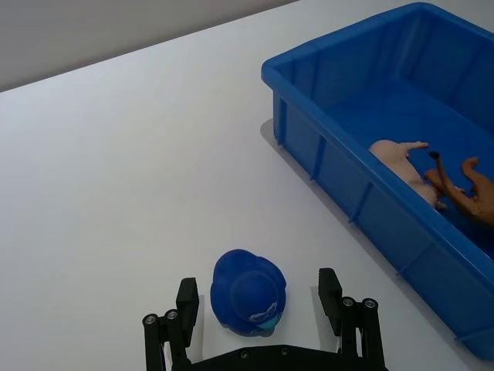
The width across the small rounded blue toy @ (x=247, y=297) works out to 4.4 cm.
